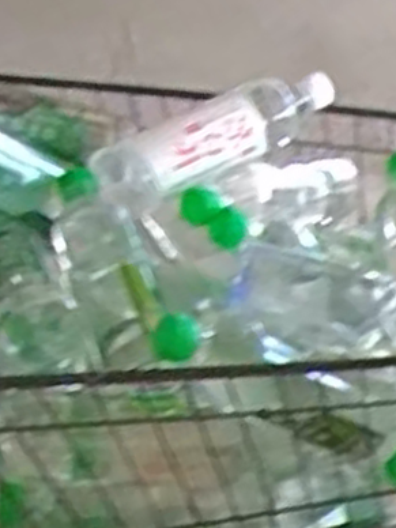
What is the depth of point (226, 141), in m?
0.834
